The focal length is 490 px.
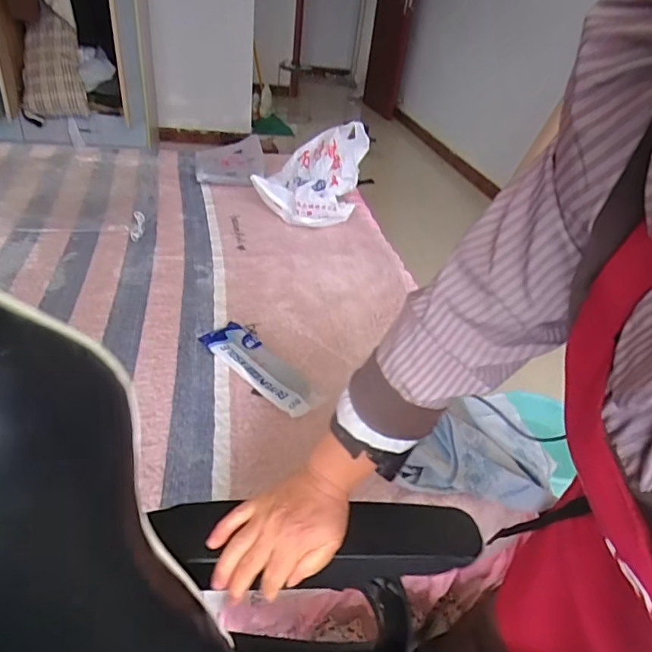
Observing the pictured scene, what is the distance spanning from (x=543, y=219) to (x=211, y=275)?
1.164m

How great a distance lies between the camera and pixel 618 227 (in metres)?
0.232

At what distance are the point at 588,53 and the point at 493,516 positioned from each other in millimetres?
752

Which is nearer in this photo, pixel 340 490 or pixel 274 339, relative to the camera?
pixel 340 490

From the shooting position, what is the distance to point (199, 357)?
1051mm

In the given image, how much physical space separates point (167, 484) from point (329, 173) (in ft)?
4.327

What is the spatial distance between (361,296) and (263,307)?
0.884 feet

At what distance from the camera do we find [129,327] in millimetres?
1115

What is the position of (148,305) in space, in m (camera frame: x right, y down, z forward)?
(-0.429, -0.050, 1.191)

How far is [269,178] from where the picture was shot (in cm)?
169.2

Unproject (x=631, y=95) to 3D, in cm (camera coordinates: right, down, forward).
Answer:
(12.7, -9.6, 20.5)

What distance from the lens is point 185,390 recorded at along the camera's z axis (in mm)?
963

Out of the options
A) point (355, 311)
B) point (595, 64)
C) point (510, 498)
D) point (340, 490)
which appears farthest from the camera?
point (355, 311)

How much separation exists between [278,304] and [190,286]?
9.54 inches

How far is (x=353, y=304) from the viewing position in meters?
1.301

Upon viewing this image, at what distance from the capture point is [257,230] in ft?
5.393

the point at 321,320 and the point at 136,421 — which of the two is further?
the point at 321,320

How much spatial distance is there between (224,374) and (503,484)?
567 mm

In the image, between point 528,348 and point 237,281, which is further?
point 237,281

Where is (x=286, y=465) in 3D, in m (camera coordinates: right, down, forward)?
(-0.065, 0.233, 0.819)

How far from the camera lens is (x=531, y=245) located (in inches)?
11.99

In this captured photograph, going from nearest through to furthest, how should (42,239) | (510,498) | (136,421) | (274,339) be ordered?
(136,421), (510,498), (274,339), (42,239)

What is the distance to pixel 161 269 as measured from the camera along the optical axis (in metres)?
1.327
